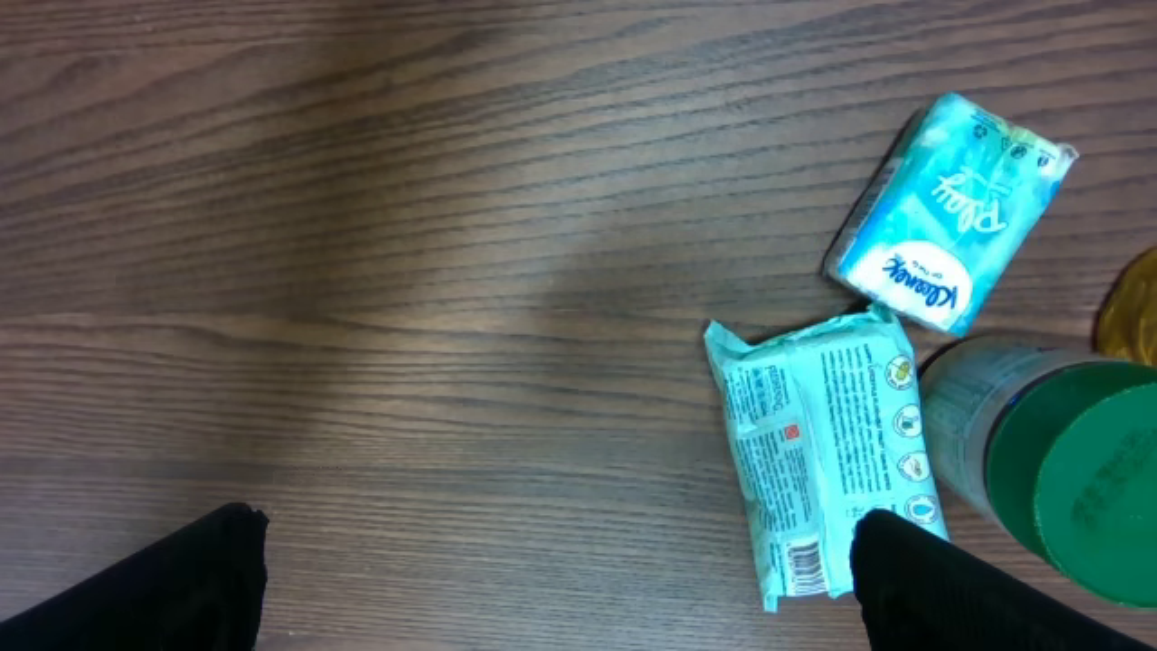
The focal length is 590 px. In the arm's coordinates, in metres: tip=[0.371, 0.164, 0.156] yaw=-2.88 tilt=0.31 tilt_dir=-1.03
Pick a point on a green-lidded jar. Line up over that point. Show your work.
Green-lidded jar: pixel (1038, 413)
Where the gripper would land: (608, 355)
Error right in the image ≈ 0.128 m
Error up in the image ≈ 0.000 m
Image right, in the arm's axes = (cos(yaw), sin(yaw)) = (cos(-2.88), sin(-2.88)) = (-0.966, -0.259)
Image up, in the arm's axes = (-sin(yaw), cos(yaw)) = (0.259, -0.966)
Move = error right * image right + error up * image up = 0.128 * (-0.966, -0.259) + 0.000 * (0.259, -0.966) = (-0.124, -0.033) m
Target = tip + move = (0.371, 0.164) + (-0.124, -0.033) = (0.247, 0.131) m
Distance to move = sqrt((-0.124)^2 + (-0.033)^2) = 0.128 m
Lined up before moving (within 0.02 m)? 0.128 >= 0.02, so no
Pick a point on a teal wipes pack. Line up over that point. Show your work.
Teal wipes pack: pixel (821, 395)
Where the gripper would land: (608, 355)
Error right in the image ≈ 0.081 m
Error up in the image ≈ -0.007 m
Image right, in the arm's axes = (cos(yaw), sin(yaw)) = (cos(-2.88), sin(-2.88)) = (-0.966, -0.259)
Image up, in the arm's axes = (-sin(yaw), cos(yaw)) = (0.259, -0.966)
Move = error right * image right + error up * image up = 0.081 * (-0.966, -0.259) + (-0.007) * (0.259, -0.966) = (-0.080, -0.014) m
Target = tip + move = (0.371, 0.164) + (-0.080, -0.014) = (0.291, 0.150) m
Distance to move = sqrt((-0.080)^2 + (-0.014)^2) = 0.081 m
Lined up before moving (within 0.02 m)? 0.081 >= 0.02, so no
